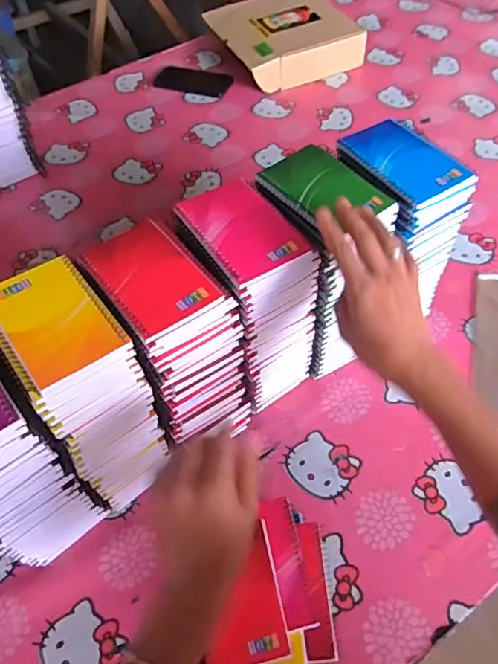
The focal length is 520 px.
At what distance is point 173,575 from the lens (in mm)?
369

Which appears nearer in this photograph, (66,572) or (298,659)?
(298,659)

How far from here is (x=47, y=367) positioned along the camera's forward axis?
1.394ft

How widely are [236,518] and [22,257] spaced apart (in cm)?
66.2

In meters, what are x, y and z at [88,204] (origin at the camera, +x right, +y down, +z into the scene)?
(-0.287, -0.228, 0.958)

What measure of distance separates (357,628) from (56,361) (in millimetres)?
401

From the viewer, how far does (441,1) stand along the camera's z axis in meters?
1.375

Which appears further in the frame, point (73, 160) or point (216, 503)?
point (73, 160)

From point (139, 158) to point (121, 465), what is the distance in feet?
2.200

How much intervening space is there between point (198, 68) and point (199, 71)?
0.61 inches

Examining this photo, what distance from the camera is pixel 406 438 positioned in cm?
64.7

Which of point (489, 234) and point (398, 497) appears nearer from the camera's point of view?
point (398, 497)

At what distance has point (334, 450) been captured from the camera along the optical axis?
0.645 metres

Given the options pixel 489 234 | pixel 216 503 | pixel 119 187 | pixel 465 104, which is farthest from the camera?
pixel 465 104

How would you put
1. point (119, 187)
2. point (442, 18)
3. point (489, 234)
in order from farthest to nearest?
point (442, 18) > point (119, 187) > point (489, 234)

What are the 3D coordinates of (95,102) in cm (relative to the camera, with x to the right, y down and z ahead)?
(-33.2, -49.6, 116.3)

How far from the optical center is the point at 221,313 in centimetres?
47.7

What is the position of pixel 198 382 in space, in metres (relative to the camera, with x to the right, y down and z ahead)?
(-0.051, 0.052, 0.540)

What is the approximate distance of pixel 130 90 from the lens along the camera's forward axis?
3.891ft

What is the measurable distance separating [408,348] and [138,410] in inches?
10.25

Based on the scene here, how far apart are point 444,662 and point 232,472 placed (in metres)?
1.244

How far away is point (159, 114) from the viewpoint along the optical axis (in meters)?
1.117

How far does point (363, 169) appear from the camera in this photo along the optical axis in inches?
22.26
